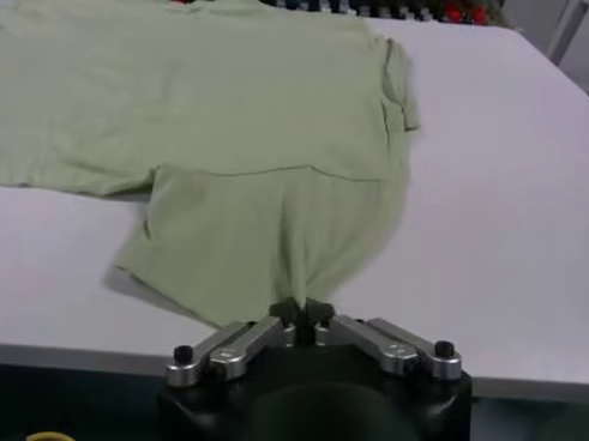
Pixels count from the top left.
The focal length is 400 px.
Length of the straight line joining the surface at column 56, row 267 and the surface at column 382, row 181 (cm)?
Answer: about 24 cm
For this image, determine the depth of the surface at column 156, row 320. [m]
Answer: about 0.22 m
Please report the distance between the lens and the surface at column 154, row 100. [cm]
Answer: about 39 cm
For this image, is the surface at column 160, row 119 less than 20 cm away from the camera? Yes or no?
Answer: no
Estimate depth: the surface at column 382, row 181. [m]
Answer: about 0.32 m
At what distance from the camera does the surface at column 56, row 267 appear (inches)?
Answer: about 10 in
